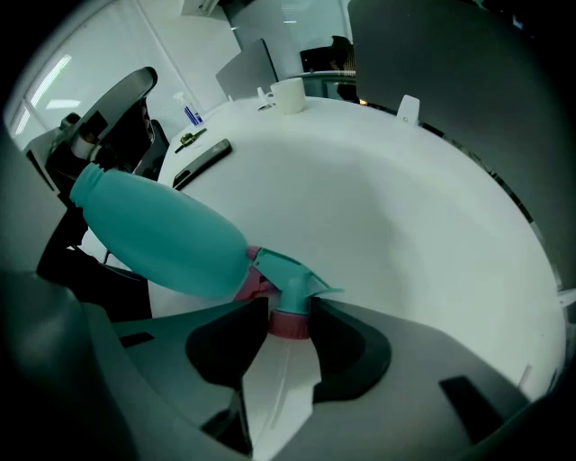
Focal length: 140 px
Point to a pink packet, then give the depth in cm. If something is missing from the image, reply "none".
none

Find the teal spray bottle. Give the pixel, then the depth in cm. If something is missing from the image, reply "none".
<162, 236>, 6.7 centimetres

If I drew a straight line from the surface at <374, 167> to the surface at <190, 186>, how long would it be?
Close to 34.1 centimetres.

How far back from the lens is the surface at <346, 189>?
The camera is 14.6 centimetres from the surface at <346, 189>.

